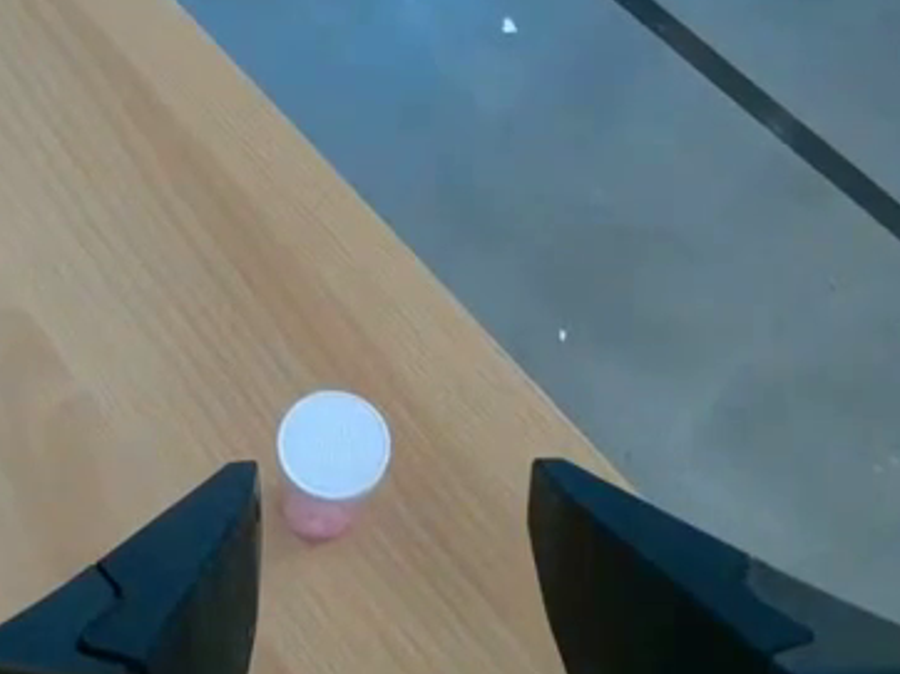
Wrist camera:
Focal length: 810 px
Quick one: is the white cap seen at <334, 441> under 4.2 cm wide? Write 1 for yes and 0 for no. 1
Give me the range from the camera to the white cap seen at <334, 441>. approximately 0.185 m
